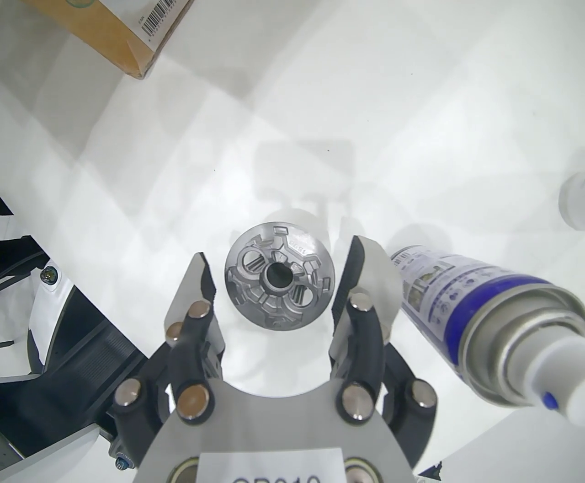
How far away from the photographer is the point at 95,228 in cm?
19.7

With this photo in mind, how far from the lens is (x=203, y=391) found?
61 millimetres

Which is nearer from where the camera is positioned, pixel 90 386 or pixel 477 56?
pixel 477 56

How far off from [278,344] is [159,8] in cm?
25.9

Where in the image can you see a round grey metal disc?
(279, 287)

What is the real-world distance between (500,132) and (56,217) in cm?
36.6

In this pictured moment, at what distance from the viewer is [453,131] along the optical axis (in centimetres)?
13.7

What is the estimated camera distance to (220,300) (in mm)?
187

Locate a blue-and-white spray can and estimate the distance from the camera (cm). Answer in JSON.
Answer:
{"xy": [475, 320], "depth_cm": 7.5}

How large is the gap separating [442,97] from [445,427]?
246 millimetres

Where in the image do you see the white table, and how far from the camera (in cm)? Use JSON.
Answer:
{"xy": [411, 114], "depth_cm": 14.0}

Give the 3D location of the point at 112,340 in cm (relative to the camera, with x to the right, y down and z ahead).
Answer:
(-42.5, 23.5, 54.4)

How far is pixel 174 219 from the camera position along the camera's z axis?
182 mm

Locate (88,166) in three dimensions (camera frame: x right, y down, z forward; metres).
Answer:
(-0.173, -0.069, 0.189)

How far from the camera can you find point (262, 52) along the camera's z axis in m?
0.15

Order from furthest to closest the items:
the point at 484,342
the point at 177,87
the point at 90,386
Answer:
the point at 90,386 → the point at 177,87 → the point at 484,342

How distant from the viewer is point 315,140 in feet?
0.50

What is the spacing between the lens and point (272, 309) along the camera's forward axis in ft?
0.41

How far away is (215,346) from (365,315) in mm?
60

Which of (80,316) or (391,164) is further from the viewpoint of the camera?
(80,316)
